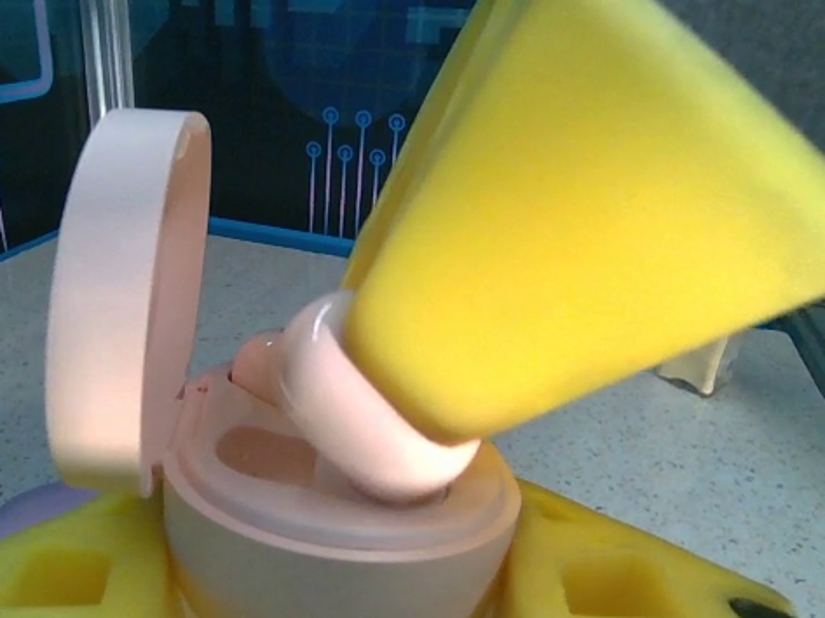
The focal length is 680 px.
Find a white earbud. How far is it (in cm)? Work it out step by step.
Location: (300, 370)
Edge pixels: (287, 331), (428, 494)
Apparent size = sqrt((428 - 287)^2 + (494 - 331)^2) = 216 px
Real size ≈ 2.0 cm
Depth = focal length * real size / apparent size = 680 * 2.0 / 216 = 6.3 cm
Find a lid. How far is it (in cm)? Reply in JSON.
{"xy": [126, 283], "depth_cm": 5.4}
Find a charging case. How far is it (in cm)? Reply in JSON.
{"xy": [335, 583], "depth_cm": 5.8}
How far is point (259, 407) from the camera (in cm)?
8.1
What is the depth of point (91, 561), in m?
0.067
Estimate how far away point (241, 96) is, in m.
0.759
